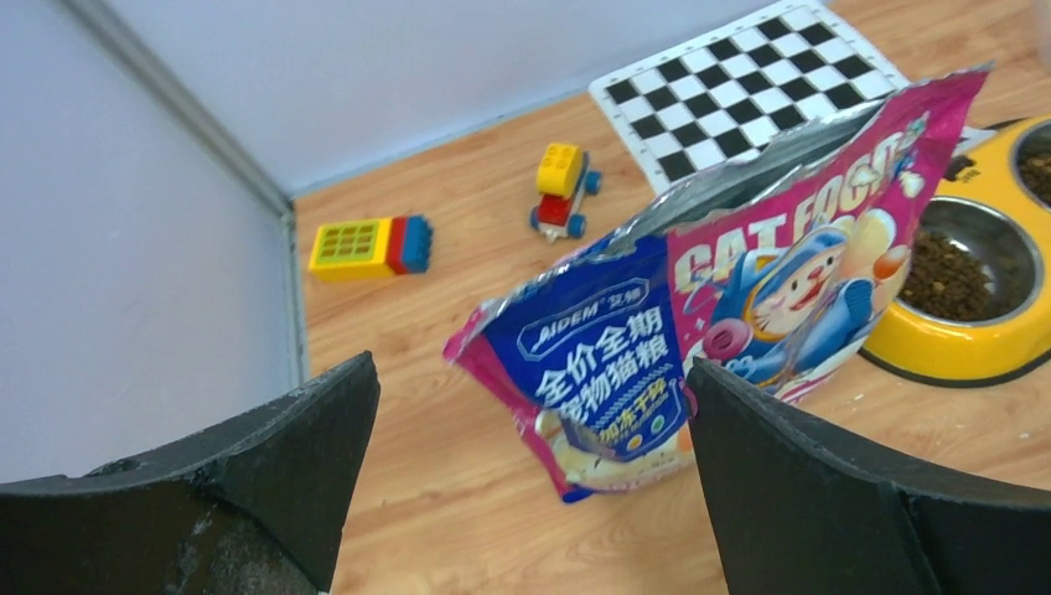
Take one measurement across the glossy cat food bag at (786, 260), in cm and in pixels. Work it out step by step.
Real size ≈ 29.9 cm
Endpoints: (518, 426), (950, 160)
Size in pixels = √((950 - 518)² + (426 - 160)²) = 507 px
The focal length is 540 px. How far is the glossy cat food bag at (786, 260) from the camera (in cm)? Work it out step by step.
Distance from the camera = focal length · real size / size in pixels = 540 · 29.9 / 507 = 31.8 cm
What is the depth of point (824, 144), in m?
0.25
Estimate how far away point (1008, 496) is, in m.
0.06
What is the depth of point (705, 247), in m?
0.27
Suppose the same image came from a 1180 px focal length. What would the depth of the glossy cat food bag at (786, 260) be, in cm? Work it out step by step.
Distance from the camera = focal length · real size / size in pixels = 1180 · 29.9 / 507 = 69.6 cm
